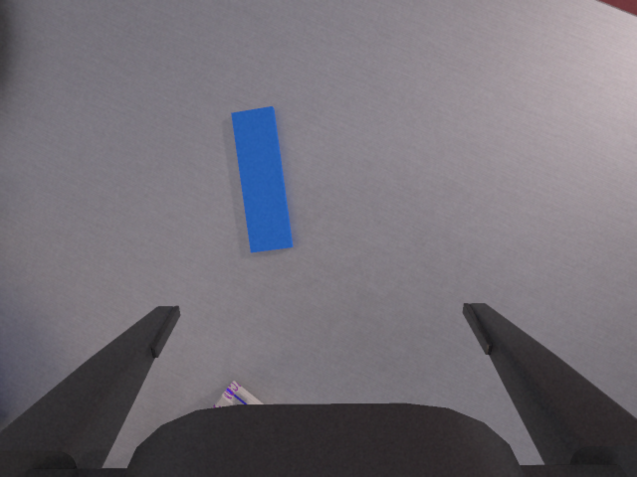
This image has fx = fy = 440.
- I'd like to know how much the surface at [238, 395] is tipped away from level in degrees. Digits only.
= 90
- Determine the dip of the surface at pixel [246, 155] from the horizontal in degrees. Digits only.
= 0
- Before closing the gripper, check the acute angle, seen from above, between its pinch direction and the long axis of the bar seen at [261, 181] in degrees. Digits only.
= 83
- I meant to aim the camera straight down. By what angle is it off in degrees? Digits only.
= 6
